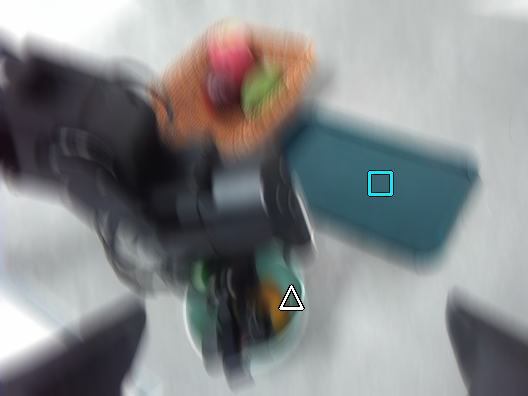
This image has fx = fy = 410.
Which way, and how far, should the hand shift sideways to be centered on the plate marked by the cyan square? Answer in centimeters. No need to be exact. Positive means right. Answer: 11
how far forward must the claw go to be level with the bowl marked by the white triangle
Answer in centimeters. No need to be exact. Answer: 25
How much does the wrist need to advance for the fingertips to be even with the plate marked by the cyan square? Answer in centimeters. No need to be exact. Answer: 39
